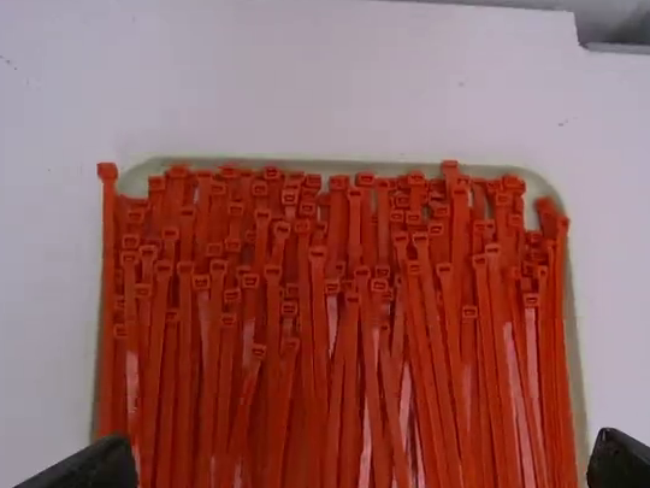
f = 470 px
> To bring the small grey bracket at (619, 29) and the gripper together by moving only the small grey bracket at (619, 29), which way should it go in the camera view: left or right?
Left
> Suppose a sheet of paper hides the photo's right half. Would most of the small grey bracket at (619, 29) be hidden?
Yes
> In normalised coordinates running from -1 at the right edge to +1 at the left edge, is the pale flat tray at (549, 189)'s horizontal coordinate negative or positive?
Negative
